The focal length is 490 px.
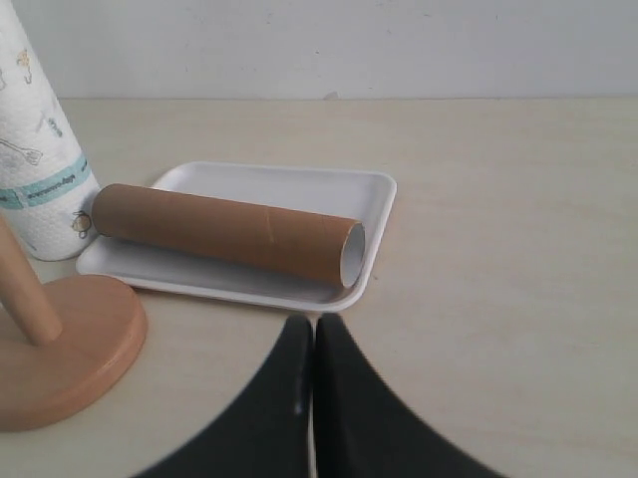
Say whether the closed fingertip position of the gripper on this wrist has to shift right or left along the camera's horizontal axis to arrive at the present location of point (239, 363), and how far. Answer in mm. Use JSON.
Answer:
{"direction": "left", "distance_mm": 54}

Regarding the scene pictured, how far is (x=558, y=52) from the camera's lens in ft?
1.921

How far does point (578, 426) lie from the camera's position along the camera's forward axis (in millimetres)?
277

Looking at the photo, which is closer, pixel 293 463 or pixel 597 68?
pixel 293 463

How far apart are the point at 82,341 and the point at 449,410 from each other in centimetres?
25.5

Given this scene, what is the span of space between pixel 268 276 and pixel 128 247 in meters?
0.155

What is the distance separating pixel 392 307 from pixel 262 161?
0.284 metres

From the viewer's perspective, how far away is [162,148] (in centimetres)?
65.4

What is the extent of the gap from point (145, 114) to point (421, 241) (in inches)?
20.67

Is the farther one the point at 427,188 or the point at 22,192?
the point at 427,188

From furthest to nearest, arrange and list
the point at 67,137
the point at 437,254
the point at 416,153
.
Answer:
the point at 416,153
the point at 67,137
the point at 437,254

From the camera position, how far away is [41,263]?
1.562ft

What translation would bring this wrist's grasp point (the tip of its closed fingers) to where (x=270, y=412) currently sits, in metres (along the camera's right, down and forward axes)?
(-0.007, -0.002, -0.045)

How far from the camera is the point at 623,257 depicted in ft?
1.244

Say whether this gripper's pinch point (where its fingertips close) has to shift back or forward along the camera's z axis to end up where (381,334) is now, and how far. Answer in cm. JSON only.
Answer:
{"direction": "forward", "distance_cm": 22.8}

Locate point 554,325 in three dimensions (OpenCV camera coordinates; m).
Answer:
(0.161, 0.073, 0.336)

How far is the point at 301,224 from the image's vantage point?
0.368m

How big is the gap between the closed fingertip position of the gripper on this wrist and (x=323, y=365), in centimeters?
2.8

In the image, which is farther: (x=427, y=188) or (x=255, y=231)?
(x=427, y=188)

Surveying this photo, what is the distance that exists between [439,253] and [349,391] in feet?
1.122

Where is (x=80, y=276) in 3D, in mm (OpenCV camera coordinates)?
(-200, 49, 417)

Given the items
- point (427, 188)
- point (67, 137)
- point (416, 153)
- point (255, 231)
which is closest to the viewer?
point (255, 231)

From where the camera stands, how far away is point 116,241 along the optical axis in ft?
1.566

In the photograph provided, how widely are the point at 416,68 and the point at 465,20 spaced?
82 millimetres

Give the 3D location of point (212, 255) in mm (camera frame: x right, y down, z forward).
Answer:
(-87, 31, 407)

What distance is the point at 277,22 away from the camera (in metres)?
0.667

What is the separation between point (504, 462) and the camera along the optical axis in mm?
266
